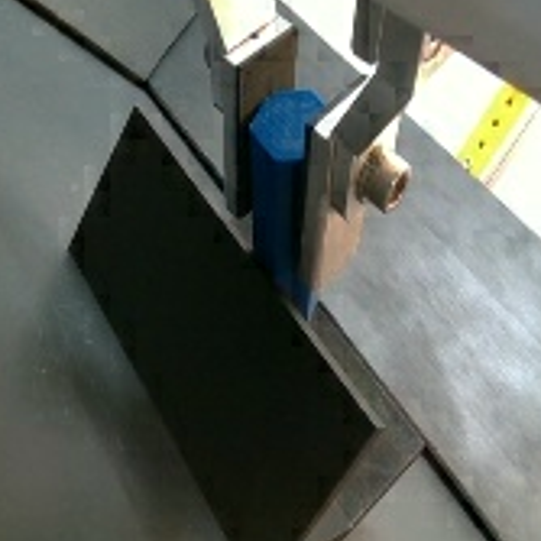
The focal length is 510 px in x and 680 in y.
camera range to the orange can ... Orange can not visible.
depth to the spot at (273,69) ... 141 millimetres.
